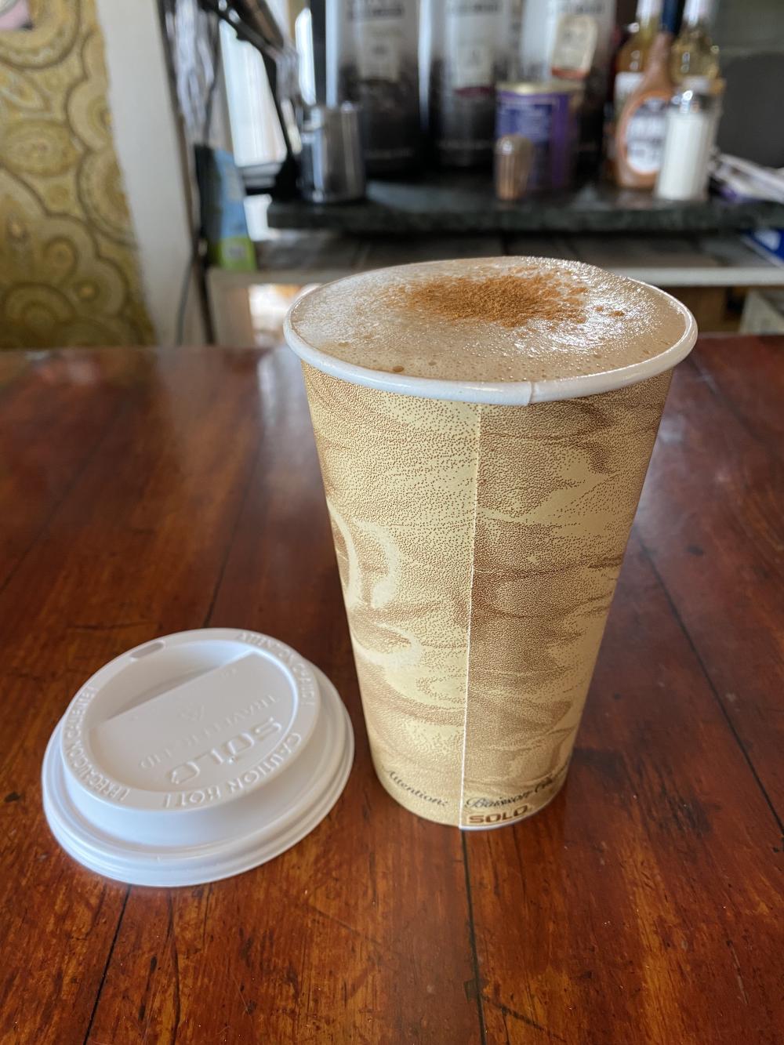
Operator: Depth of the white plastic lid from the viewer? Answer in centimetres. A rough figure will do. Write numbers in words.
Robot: Twenty-nine centimetres
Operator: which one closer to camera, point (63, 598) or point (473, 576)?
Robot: Point (473, 576)
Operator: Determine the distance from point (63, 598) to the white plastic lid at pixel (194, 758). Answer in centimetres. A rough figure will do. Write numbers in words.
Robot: Nine centimetres
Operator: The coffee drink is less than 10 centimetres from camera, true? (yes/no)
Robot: No
